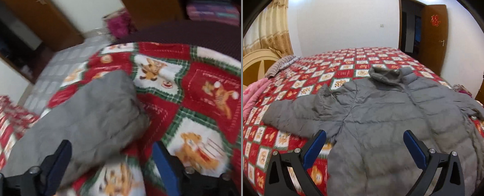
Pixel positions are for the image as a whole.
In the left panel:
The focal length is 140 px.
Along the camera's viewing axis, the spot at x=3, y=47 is 61.9 inches out.
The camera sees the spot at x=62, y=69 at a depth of 63.2 inches.
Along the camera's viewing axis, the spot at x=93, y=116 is 6.7 inches out.
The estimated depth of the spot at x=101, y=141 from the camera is 6.0 inches.
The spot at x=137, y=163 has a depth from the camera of 5.4 inches.
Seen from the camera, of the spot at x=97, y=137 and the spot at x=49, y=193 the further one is the spot at x=97, y=137.
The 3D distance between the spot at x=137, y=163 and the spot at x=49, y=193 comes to 4.0 inches.
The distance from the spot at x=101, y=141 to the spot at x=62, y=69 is 65.6 inches.
